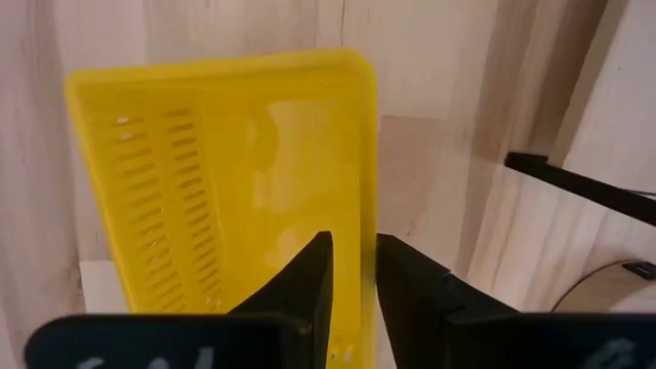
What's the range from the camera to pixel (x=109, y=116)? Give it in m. 0.114
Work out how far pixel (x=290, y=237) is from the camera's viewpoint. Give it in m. 0.207
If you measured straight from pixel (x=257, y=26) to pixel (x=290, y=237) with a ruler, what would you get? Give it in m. 0.122
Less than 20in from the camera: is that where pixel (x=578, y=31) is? Yes
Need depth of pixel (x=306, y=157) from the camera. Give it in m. 0.193
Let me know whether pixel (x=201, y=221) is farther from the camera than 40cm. No
